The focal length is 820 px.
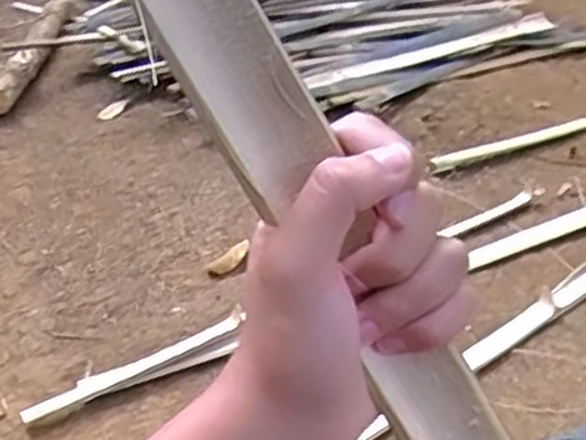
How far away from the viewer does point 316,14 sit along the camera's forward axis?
1.85 meters

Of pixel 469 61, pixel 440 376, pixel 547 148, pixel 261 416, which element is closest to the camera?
pixel 261 416

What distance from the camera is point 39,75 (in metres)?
1.73

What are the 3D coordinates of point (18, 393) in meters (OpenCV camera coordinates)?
(-0.348, 0.220, 1.000)

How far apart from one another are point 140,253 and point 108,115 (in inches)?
19.28

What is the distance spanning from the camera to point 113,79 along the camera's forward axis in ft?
5.55

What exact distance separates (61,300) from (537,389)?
2.124 ft

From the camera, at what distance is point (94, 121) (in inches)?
64.11

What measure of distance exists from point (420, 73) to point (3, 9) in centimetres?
109.6

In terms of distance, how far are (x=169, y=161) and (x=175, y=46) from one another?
1187 millimetres

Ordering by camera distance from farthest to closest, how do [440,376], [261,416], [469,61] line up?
[469,61] → [440,376] → [261,416]

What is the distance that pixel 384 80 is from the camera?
5.548 ft

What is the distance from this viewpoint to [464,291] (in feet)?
1.06

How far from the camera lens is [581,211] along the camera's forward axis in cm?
133.5

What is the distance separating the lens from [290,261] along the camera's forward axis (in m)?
0.28

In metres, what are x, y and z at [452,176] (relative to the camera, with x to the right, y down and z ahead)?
(0.277, -0.075, 1.469)

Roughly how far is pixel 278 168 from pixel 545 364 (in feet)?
2.77

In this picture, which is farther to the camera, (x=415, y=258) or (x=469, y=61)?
(x=469, y=61)

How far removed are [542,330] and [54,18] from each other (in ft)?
4.40

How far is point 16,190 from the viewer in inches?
54.66

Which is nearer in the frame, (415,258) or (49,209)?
(415,258)

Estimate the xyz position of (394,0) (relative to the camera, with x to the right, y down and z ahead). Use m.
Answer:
(0.240, -0.529, 2.018)

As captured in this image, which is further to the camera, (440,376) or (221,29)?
(440,376)
